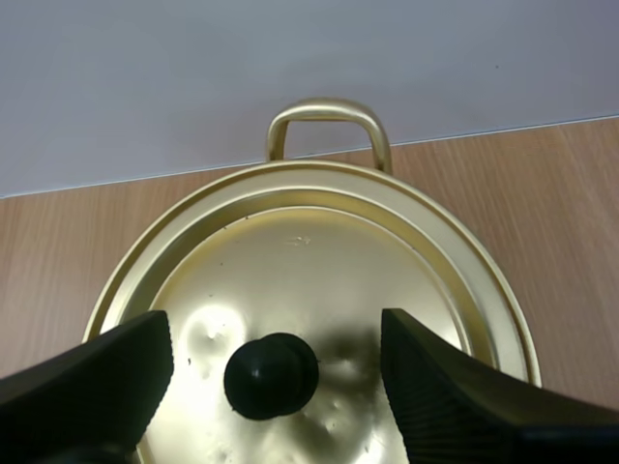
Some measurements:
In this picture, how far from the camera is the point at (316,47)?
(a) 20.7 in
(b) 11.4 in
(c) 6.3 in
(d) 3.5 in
c

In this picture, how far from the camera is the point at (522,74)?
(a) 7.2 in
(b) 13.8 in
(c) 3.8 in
a

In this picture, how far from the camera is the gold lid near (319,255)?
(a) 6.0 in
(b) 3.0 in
a

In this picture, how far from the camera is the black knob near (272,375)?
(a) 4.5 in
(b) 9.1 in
a

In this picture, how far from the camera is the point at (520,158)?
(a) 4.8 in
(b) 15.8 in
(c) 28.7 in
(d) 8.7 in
d

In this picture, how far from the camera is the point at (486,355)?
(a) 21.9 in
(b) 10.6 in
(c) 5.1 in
c

